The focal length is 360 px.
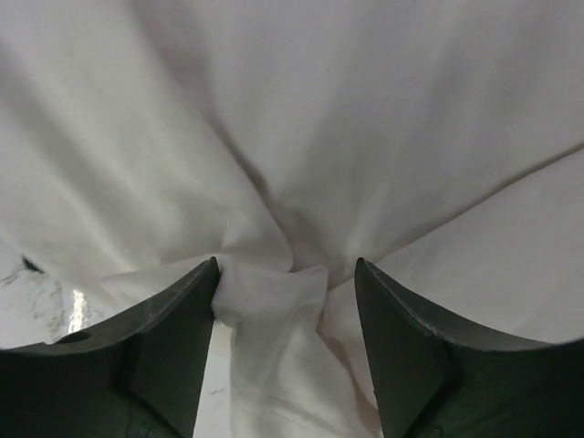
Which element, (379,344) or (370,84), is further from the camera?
(370,84)

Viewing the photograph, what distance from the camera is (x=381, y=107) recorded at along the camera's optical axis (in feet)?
0.496

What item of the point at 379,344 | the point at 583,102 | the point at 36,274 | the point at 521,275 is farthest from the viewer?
the point at 36,274

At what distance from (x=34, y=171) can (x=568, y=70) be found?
230 mm

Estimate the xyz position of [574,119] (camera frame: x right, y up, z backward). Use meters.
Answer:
(0.113, 0.040, -0.140)

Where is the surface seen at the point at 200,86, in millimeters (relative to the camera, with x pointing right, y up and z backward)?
(-41, 61, -161)

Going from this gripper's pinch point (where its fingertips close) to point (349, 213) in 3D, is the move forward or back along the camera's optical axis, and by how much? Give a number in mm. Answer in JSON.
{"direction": "forward", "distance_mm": 20}

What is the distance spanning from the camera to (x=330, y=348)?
180 millimetres

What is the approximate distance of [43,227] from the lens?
0.173 meters

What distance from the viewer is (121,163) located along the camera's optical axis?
162 millimetres

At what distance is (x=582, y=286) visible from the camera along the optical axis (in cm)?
16.0

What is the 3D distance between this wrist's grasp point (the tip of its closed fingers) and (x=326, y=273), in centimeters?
3.2

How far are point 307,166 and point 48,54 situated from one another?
0.408 feet

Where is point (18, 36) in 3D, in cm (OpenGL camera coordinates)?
(-11.8, 7.9, -15.3)

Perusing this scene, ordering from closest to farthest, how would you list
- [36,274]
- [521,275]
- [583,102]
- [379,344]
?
[379,344] < [583,102] < [521,275] < [36,274]

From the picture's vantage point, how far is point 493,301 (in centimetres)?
17.0

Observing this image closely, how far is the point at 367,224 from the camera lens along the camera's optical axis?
0.553ft

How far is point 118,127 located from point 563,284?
214 mm

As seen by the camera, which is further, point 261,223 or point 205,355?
point 261,223

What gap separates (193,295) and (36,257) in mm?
117

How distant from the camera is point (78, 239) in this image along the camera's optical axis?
17.6cm

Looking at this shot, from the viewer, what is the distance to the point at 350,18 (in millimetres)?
143

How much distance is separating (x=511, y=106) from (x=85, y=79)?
0.181 m

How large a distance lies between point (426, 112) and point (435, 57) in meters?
0.021

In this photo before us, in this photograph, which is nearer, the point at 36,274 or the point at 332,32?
the point at 332,32

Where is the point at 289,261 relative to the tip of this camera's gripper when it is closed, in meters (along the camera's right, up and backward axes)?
(0.002, 0.001, -0.023)

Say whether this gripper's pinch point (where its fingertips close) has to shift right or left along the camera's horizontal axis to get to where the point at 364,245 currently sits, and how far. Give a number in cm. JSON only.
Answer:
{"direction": "right", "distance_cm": 3.8}
